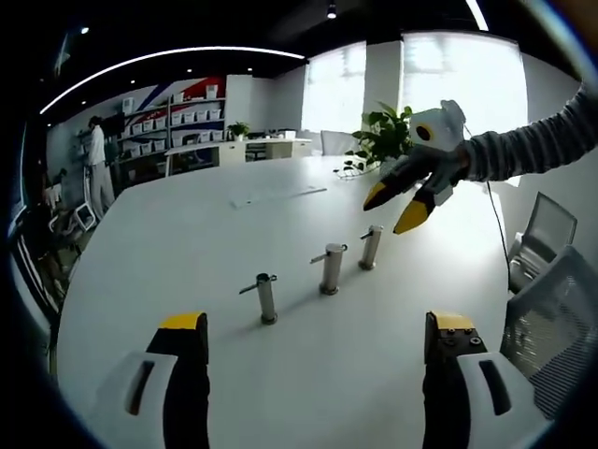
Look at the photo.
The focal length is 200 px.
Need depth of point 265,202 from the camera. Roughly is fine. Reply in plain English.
Seen from the camera, point 265,202 lies at a depth of 50 centimetres.
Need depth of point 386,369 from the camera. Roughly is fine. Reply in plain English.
Seen from the camera, point 386,369 lies at a depth of 15 centimetres.
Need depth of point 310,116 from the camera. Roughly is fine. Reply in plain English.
Seen from the camera, point 310,116 lies at a depth of 387 centimetres.
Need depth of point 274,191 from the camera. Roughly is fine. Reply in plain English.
Seen from the camera, point 274,191 lies at a depth of 58 centimetres.
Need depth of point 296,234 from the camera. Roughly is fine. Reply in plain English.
Seen from the camera, point 296,234 lies at a depth of 37 centimetres.
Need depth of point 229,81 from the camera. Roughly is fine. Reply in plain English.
Seen from the camera, point 229,81 lies at a depth of 388 centimetres.
